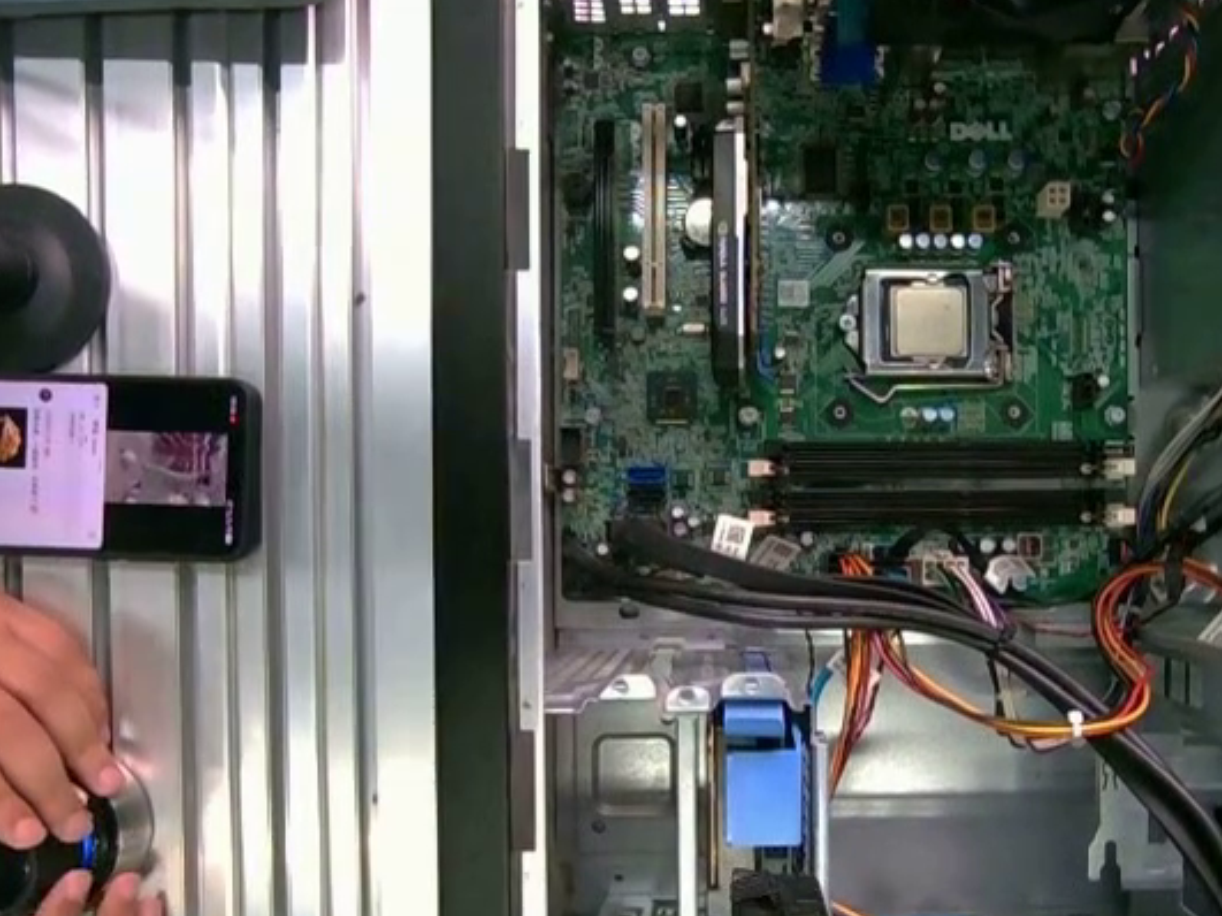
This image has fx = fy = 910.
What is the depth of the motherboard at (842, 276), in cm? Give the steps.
Physical span ≈ 20.7 cm
Edge pixels: (842, 47), (842, 548)
Span in pixels = 548 - 47 = 501 px
Depth = focal length * physical span / span in pixels = 910 * 20.7 / 501 = 37.6 cm
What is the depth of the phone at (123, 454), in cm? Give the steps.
Physical span ≈ 7.8 cm
Edge pixels: (122, 557), (125, 377)
Span in pixels = sqrt((125 - 122)^2 + (557 - 377)^2) = 180 px
Depth = focal length * physical span / span in pixels = 910 * 7.8 / 180 = 39.4 cm
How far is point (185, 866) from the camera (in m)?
0.41
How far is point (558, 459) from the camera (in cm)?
37.8
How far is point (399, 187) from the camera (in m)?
0.40
